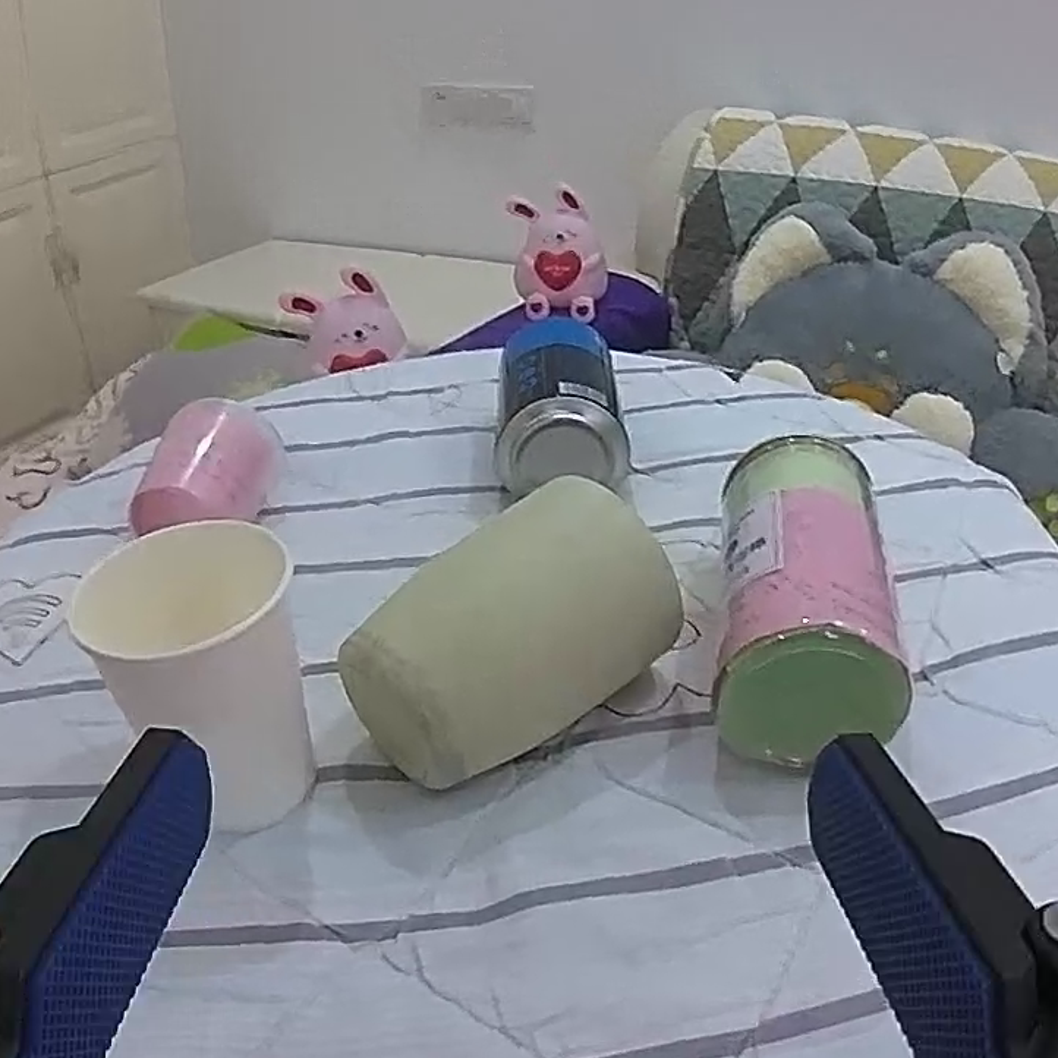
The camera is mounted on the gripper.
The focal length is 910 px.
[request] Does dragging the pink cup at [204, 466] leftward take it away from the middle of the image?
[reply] Yes
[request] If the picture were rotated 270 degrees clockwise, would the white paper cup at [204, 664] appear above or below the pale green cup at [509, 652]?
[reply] Below
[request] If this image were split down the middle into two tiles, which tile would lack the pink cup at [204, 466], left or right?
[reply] Right
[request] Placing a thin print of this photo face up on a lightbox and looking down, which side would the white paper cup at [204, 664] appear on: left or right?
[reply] Left
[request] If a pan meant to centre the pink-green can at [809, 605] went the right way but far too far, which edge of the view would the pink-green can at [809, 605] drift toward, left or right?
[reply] Left
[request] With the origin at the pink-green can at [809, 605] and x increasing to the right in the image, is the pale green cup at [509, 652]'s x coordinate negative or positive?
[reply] Negative
